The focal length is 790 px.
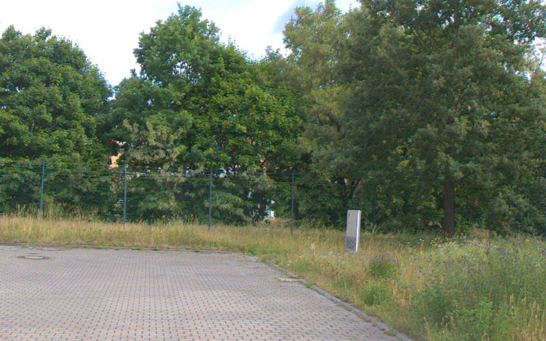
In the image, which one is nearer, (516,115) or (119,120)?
(516,115)

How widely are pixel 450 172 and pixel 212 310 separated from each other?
1479 cm

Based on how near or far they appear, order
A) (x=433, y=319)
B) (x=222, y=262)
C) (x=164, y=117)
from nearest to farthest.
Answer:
(x=433, y=319) → (x=222, y=262) → (x=164, y=117)

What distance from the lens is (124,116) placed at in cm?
4102

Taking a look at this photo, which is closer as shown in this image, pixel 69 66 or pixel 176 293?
pixel 176 293

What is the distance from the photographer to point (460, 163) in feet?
80.8

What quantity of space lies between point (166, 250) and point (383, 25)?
9791 mm

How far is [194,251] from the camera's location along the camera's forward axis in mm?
22334

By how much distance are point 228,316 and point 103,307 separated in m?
1.95

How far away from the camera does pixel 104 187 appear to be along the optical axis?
40.4 metres

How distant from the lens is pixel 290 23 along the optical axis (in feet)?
139

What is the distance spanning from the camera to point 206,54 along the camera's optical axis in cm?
4125

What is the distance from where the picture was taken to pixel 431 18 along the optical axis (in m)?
26.4

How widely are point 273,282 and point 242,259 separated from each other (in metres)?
5.67

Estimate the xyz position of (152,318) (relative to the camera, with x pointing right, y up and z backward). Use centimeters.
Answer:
(-157, -184, -1021)

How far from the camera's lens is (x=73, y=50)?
41256 mm

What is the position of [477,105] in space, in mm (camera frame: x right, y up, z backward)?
(6133, 1871, -24637)

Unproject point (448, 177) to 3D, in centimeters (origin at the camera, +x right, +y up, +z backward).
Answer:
(530, -21, -2461)

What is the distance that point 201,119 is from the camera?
135 ft

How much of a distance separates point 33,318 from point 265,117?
99.9 feet

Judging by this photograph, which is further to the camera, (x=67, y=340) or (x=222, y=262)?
(x=222, y=262)

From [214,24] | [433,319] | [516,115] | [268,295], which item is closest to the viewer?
[433,319]

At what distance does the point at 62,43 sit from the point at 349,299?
32.4 metres
